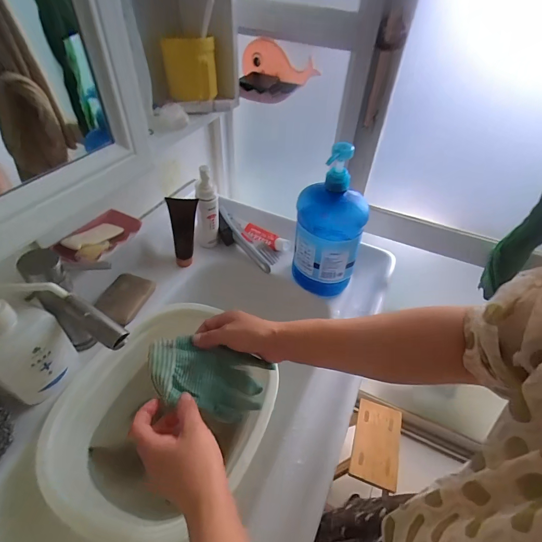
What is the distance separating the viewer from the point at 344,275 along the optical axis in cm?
56.3

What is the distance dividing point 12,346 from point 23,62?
0.891m

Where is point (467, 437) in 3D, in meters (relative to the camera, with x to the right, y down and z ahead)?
(0.714, 0.602, 1.162)

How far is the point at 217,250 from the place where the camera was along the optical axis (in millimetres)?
664

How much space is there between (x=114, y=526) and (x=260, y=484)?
0.166 m

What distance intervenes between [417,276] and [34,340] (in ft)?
2.657

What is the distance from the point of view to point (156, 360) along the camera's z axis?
385mm

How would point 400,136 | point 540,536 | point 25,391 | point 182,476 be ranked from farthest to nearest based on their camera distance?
1. point 400,136
2. point 25,391
3. point 182,476
4. point 540,536

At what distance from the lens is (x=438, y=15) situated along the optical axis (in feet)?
1.591

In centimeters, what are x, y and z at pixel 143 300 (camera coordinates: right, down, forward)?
(-21.6, 5.0, 54.3)

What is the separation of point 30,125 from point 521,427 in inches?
48.62

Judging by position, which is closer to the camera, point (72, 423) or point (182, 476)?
point (182, 476)

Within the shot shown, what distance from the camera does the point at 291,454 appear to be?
0.405 meters

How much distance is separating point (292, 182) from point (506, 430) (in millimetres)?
828

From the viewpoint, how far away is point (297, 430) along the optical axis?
42.3 cm

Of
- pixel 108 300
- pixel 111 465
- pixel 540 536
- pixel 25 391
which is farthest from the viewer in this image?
pixel 108 300

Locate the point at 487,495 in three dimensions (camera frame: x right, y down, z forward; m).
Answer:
(0.151, 0.156, 0.223)

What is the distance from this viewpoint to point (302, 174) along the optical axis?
938 mm

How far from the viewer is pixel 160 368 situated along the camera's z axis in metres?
0.382

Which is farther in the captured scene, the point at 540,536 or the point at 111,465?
the point at 111,465

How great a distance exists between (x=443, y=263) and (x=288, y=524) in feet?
2.218

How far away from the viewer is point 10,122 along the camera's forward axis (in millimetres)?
898

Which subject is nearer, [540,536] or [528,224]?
[540,536]
